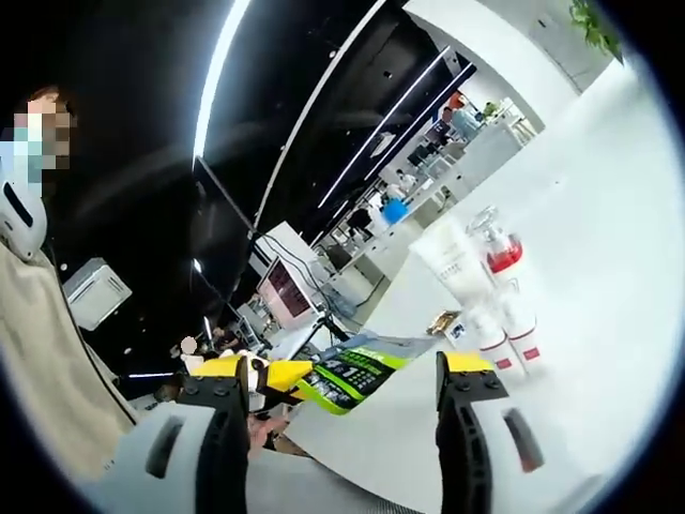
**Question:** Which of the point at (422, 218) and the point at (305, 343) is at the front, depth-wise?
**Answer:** point at (305, 343)

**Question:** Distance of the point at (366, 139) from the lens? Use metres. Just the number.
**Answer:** 4.27

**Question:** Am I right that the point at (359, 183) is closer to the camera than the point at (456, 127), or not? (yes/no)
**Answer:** no

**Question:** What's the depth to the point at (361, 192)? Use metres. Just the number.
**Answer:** 5.44

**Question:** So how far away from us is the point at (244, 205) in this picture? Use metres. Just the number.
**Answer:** 3.29

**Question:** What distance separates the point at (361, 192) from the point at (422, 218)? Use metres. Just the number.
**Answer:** 2.80

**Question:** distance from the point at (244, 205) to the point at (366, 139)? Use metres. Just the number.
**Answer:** 2.81

